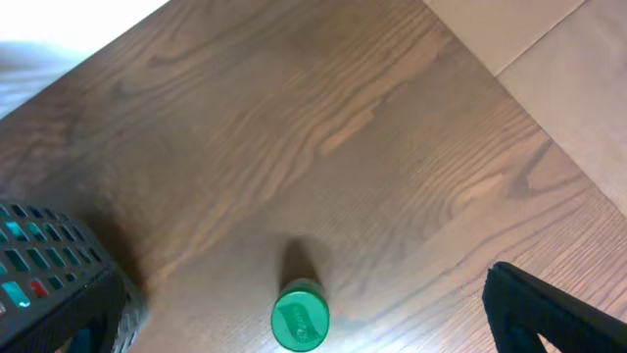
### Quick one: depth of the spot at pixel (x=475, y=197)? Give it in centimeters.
Somewhere near 44.7 cm.

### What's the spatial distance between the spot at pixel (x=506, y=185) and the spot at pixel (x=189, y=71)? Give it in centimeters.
About 49.7 cm.

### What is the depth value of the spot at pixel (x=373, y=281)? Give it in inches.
Roughly 17.1 in.

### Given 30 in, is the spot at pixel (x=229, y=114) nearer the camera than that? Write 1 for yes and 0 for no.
1

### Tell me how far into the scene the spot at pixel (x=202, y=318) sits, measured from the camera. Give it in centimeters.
43.5 cm from the camera.

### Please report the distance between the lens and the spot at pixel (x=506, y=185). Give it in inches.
Around 17.7 in.

